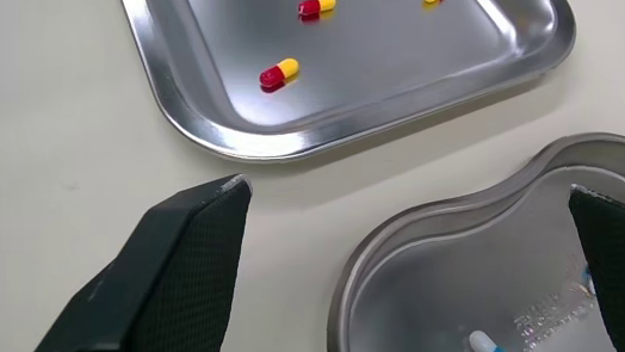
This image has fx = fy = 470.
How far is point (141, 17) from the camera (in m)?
0.198
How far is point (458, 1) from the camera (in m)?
0.267
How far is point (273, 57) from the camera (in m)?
0.227
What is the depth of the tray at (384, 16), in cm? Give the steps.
Actual size ≈ 21.1 cm
Endpoints: (128, 16), (571, 16)
Apparent size = 571 - 128 = 443 px
Depth = focal length * actual size / apparent size = 470 * 21.1 / 443 = 22.4 cm
